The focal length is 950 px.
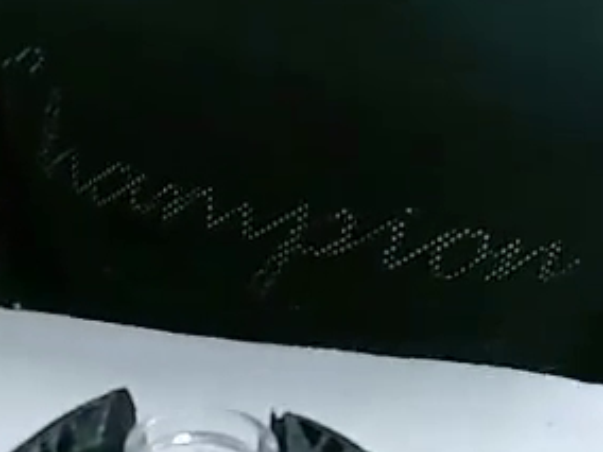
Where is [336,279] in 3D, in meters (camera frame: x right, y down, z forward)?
(0.019, 0.028, 0.511)

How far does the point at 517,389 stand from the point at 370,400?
6.3 cm

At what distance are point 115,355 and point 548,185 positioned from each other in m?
0.22

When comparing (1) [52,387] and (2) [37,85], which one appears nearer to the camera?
(1) [52,387]

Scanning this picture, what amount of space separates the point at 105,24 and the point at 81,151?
0.273ft

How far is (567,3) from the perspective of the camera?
1.297 ft

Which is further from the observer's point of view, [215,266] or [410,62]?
[215,266]

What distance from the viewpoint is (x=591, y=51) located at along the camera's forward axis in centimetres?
41.0

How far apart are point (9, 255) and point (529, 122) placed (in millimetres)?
318

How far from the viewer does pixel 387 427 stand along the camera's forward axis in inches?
14.45

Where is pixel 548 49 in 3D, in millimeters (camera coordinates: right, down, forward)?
(101, -72, 411)

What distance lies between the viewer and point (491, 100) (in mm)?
430

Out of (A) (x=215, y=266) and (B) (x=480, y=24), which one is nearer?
(B) (x=480, y=24)

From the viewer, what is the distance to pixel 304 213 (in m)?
0.49

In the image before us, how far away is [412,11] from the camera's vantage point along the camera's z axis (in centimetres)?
40.4

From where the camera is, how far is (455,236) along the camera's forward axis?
48.6 centimetres

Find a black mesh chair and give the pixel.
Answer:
(378, 202)

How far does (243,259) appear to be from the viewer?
0.51 meters
